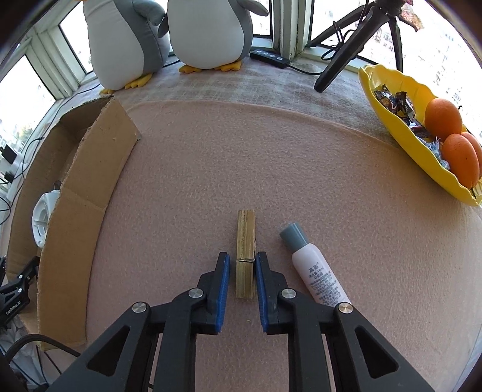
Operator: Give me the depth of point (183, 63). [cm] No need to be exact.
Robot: 25 centimetres
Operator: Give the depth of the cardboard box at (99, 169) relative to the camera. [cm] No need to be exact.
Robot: 13 centimetres
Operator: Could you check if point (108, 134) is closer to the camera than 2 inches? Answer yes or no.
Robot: no
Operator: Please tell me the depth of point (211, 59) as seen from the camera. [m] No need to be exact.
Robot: 0.20 metres
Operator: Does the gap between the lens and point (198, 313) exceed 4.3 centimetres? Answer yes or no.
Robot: yes
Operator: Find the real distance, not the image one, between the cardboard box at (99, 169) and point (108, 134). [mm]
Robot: 33 millimetres
